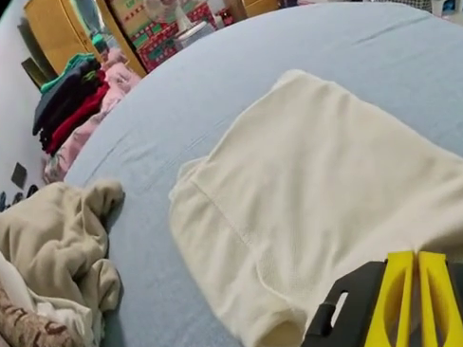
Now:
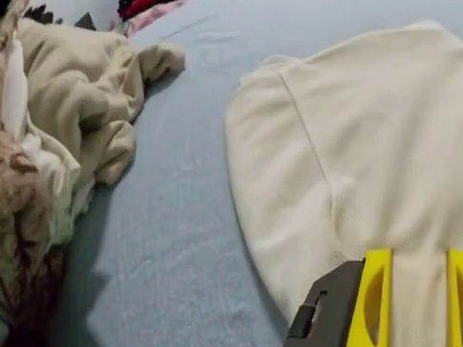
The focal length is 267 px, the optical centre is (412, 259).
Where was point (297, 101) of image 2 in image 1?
[213, 199]
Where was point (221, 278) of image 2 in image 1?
[214, 342]
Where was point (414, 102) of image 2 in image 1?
[292, 160]
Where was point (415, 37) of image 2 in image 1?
[282, 94]
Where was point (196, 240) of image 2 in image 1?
[190, 324]
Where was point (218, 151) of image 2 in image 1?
[178, 255]
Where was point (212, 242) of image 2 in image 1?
[200, 321]
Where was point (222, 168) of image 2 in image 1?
[186, 267]
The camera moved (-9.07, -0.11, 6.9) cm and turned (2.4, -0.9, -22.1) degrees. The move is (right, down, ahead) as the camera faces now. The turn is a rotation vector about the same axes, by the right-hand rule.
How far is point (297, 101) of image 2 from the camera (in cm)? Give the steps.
Match in image 1: (213, 199)
Lens distortion: too large to triangulate
Depth ≈ 21.6 cm
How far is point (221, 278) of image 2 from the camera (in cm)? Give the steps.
Match in image 1: (214, 342)
Lens distortion: too large to triangulate
Depth ≈ 17.7 cm
